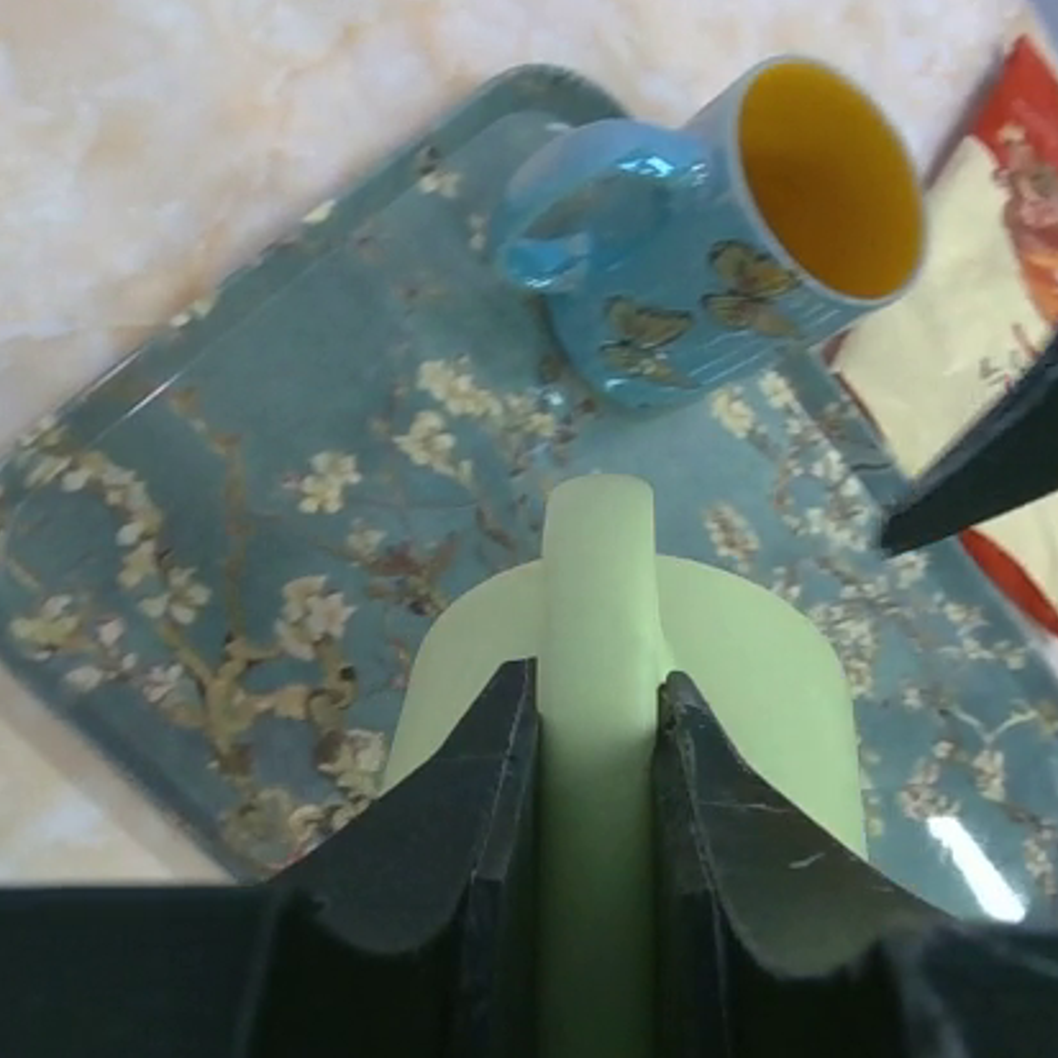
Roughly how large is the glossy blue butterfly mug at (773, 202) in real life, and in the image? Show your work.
True size ≈ 13.4 cm
Opposite edges: (544, 301), (904, 146)
Apparent size = √((904 − 544)² + (301 − 146)²) = 392 px
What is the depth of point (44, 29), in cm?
34.3
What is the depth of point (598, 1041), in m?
0.099
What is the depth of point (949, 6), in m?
0.604
